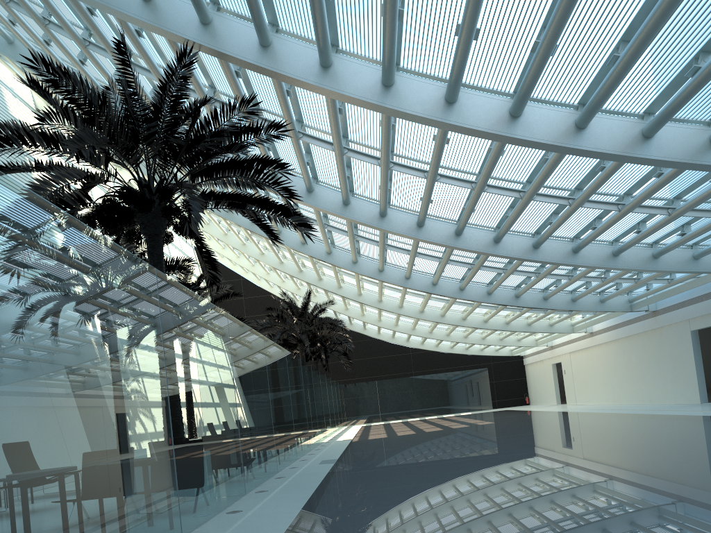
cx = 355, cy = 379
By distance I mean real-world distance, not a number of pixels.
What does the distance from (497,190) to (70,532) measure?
34.2ft

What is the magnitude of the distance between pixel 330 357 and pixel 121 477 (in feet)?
115

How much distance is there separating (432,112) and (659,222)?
6.13 metres

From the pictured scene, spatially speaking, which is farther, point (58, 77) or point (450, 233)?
point (450, 233)

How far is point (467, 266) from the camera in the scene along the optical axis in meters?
18.0

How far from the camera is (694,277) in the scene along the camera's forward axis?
697 inches

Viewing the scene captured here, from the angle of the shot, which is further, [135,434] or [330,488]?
[330,488]

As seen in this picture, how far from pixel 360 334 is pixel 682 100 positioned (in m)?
32.4

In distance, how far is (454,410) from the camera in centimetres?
3804

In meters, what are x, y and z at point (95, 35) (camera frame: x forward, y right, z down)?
(11.20, -4.81, -6.37)

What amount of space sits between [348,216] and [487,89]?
21.1 feet

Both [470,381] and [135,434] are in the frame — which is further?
[470,381]

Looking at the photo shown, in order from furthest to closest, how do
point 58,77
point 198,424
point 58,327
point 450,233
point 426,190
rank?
point 450,233 > point 426,190 > point 58,77 > point 198,424 > point 58,327

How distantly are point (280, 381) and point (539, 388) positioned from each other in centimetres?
2656

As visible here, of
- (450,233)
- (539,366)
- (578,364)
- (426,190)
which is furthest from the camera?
(539,366)

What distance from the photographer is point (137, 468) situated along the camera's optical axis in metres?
4.96

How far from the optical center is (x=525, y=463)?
9026mm

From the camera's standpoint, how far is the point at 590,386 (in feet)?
91.5

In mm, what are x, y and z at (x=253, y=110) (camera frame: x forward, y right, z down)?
(8481, -1425, -3772)

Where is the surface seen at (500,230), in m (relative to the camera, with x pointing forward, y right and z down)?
(14.01, 3.35, -3.45)

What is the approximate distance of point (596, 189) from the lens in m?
10.7

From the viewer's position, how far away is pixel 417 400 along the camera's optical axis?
38.2 m

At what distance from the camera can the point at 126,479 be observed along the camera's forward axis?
15.5 feet
